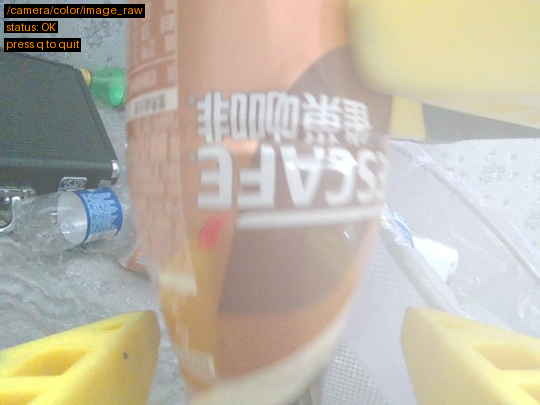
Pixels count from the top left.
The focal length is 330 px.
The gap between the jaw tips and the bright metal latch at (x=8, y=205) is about 14.1 in.
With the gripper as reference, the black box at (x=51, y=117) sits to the left.
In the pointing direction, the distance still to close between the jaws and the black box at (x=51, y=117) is 12.3 in.
